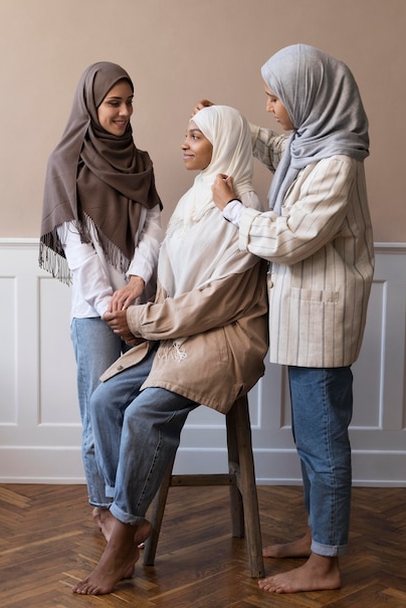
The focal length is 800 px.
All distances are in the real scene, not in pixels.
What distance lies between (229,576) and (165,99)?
1798 mm

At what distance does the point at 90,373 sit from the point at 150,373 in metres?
0.33

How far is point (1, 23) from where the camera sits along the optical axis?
3.12 metres

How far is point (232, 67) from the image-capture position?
3.14 meters

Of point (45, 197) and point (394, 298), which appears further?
point (394, 298)

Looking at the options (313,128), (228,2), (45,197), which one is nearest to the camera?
(313,128)

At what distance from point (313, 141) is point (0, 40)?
157cm

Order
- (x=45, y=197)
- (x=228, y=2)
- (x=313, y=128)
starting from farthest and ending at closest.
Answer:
(x=228, y=2) → (x=45, y=197) → (x=313, y=128)

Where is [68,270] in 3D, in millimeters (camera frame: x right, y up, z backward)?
(-464, 115, -2777)

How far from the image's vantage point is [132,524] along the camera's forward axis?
2.21 m

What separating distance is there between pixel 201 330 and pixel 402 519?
119cm

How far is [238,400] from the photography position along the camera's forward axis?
7.89 feet

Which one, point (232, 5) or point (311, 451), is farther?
point (232, 5)

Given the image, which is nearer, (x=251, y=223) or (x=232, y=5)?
(x=251, y=223)

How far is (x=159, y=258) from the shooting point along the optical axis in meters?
2.46

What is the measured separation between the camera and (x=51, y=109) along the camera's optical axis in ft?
10.4

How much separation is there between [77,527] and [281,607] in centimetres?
87

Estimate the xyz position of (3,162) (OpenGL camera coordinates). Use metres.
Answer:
(-0.79, 0.56, -3.19)

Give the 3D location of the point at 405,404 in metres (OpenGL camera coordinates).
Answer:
(0.83, -0.41, -3.28)

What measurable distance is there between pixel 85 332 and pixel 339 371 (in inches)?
32.9

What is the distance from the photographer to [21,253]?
3.19m

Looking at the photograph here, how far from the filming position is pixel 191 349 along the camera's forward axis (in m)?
2.27

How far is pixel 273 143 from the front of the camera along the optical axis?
2627 millimetres
